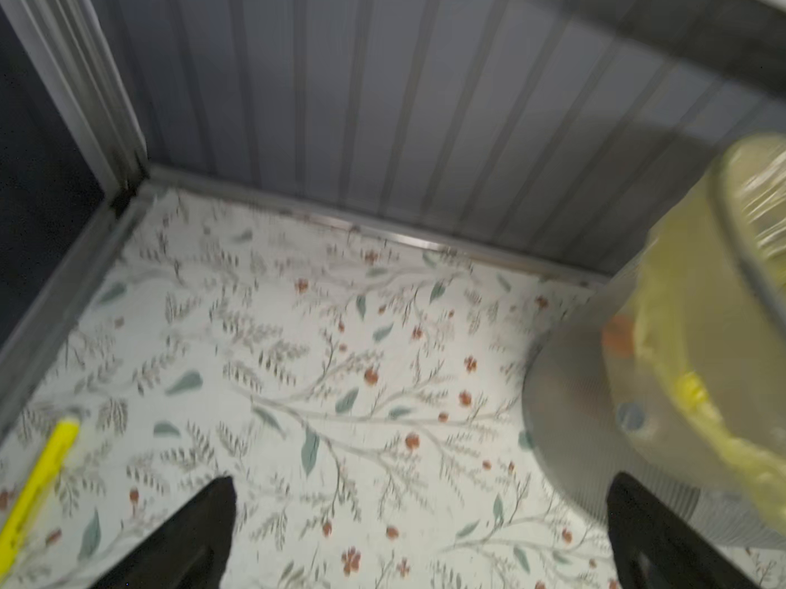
Could you tell me the side and height adjustment to line the gripper up with the yellow highlighter at pixel 28,498?
A) left 11.2 inches, down 6.5 inches B) left 11.2 inches, up 6.5 inches C) right 11.2 inches, down 6.5 inches D) right 11.2 inches, up 6.5 inches
A
In this wrist-cam shot, is the bin at pixel 637,410 right of the fingers?
A) Yes B) No
A
From the tips of the fingers, how far forward along the approach axis is the bin at pixel 637,410?
A) 4.3 inches B) 6.1 inches
B
tcp to the yellow highlighter at pixel 28,498 along the approach axis, how far
A) 2.6 inches B) 4.5 inches C) 13.8 inches D) 7.9 inches
B
